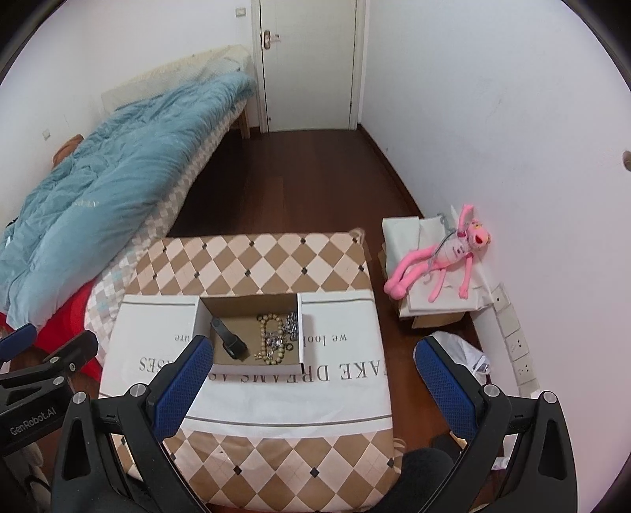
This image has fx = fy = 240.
Prompt: If I'm looking through this camera, how far away is the open cardboard box located at [205, 311]? Measure in m. Roughly is fine.
Response: 0.41

Prompt: Tell me how far it is between the black smartwatch located at [230, 336] and the white door located at [308, 63]. Measure in m. Roughly is fine.
Response: 2.21

Prompt: For point [342, 146] and the black smartwatch located at [230, 336], which is farther from the camera?
Response: point [342, 146]

Prompt: What's the range from the camera to the checked table located at [260, 257]? Measure in m. Roughly is fine.
Response: 0.53

Prompt: I need the actual distance from the checked table located at [260, 257] to the pink plush toy located at [445, 252], not the on-screen one. Measure in m. Roughly is fine.
Response: 0.65

Prompt: Can you tell how far the pink plush toy located at [445, 252] is from the camera? Measure in m. Roughly is fine.
Response: 0.78

Prompt: Would the white door located at [308, 63] be more than 3 m from the camera in this shot? Yes or no?
Response: No.

